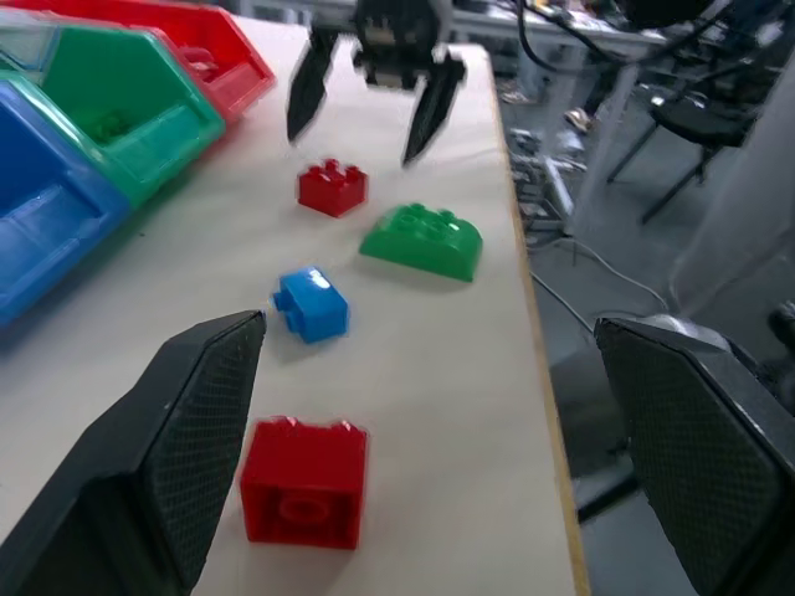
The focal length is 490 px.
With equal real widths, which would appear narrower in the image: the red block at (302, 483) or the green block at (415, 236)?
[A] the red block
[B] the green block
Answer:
B
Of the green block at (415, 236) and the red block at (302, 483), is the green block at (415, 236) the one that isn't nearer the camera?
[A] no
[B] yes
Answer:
B
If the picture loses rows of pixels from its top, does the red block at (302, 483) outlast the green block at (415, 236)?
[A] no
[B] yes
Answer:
B
